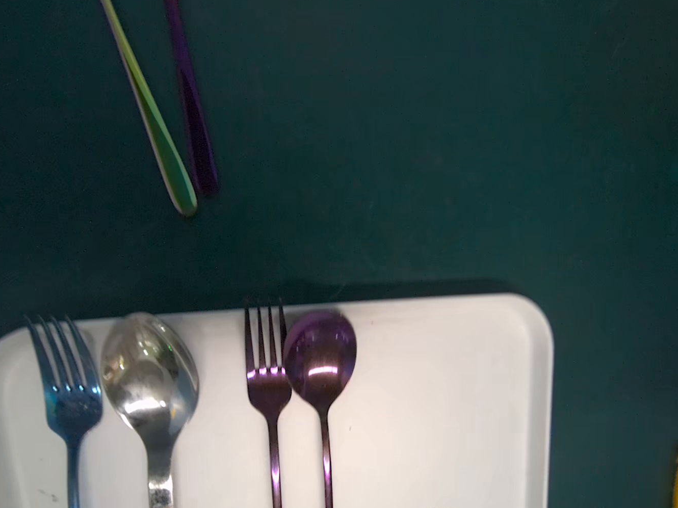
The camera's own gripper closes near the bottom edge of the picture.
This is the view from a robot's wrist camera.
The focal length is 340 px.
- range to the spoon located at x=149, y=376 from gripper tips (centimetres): 12
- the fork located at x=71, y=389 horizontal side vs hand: left
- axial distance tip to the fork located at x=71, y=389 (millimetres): 69
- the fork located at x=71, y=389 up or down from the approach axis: down
